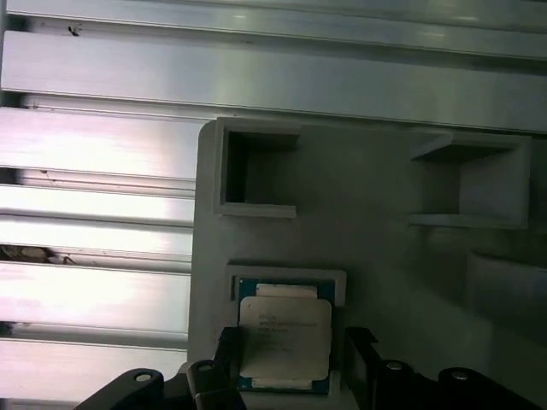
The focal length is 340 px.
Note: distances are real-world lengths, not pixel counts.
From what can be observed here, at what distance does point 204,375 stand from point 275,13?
17.3 centimetres

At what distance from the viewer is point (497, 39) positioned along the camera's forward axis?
18.0 centimetres

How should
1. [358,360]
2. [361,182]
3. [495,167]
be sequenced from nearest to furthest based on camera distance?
[358,360] < [495,167] < [361,182]

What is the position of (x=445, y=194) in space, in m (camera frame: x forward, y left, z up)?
(0.172, -0.089, 0.008)

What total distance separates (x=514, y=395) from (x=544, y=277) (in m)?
0.06

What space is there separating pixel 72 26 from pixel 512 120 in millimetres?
240

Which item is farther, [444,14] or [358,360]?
[444,14]

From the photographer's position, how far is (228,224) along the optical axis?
0.17 metres

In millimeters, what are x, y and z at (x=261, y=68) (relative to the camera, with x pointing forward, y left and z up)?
(177, 6, 74)

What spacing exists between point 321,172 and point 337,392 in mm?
106

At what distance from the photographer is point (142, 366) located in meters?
0.17

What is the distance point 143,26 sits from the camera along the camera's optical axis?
6.94 inches

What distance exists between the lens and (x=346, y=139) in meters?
0.17

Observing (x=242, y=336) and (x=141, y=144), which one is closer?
(x=242, y=336)

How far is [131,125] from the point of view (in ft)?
0.58

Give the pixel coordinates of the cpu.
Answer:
[283, 336]

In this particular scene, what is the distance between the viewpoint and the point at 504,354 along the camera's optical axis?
0.17 meters

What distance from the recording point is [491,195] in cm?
14.9
